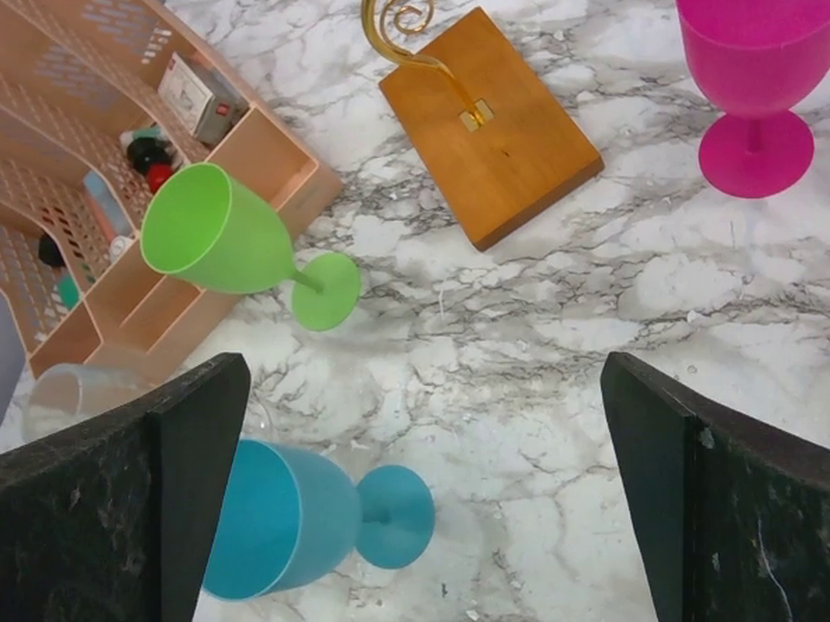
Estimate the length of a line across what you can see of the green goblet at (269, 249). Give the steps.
Real size ≈ 18.2 cm
Opposite edges: (150, 204), (359, 283)
Apparent size = √((359 − 150)² + (283 − 204)²) = 223 px
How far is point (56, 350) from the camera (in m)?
0.568
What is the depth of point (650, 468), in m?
0.116
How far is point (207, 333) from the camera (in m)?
0.600
